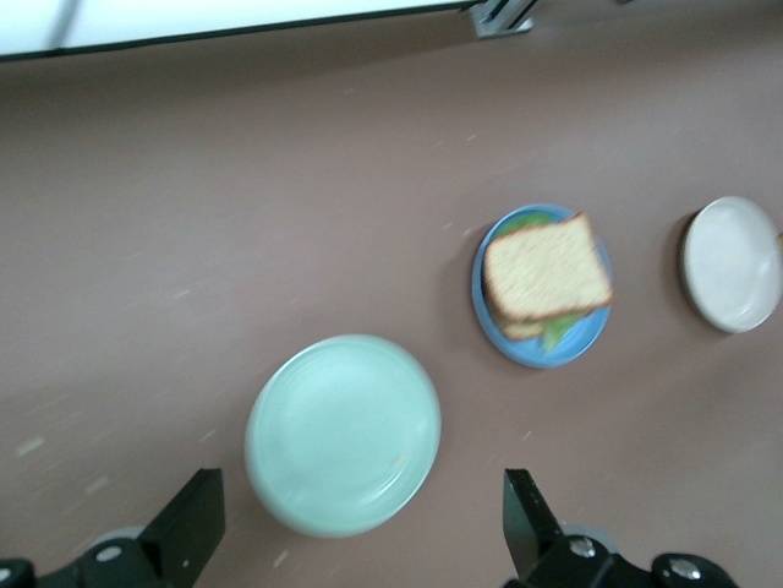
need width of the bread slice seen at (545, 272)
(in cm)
~14.1 cm
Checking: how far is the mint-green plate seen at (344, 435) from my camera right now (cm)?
~51.0 cm
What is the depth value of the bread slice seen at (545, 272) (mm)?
~560 mm
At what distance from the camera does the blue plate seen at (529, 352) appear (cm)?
~59.2 cm
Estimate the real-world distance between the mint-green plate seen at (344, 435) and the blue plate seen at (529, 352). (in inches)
~9.8 in
